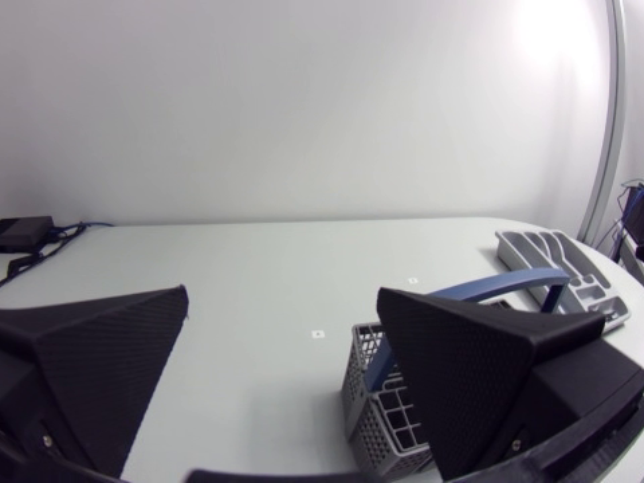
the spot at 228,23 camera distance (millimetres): 499
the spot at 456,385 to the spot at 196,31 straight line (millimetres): 705
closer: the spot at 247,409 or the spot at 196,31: spot at 247,409
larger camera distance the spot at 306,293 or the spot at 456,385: spot at 306,293
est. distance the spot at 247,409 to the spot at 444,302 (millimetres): 323
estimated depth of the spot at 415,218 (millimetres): 848
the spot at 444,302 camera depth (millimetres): 87
